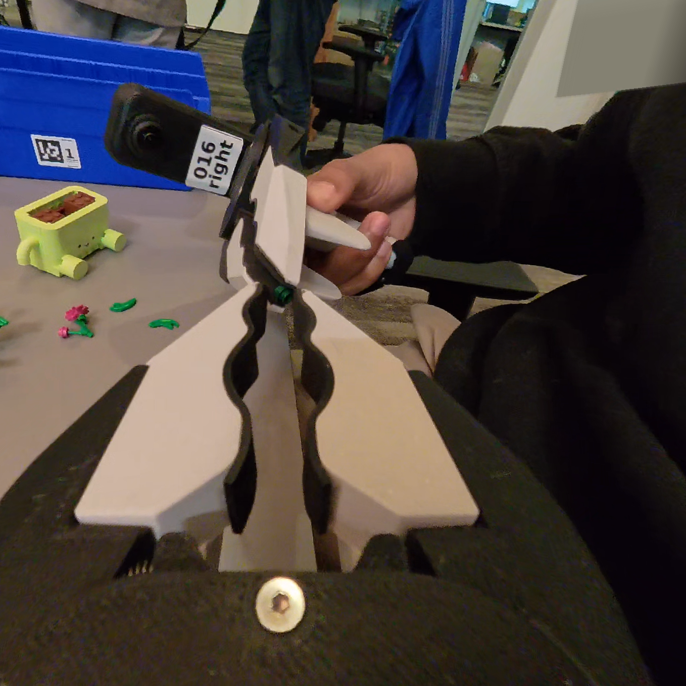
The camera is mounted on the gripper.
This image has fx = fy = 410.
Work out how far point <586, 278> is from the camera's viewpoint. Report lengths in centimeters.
28.6 cm

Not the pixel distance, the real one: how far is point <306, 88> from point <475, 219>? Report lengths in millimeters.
1484 mm

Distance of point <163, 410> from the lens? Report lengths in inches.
3.1 in

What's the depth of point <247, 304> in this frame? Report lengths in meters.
0.116 m

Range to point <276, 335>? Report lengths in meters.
0.291 m

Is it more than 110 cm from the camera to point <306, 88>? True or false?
True

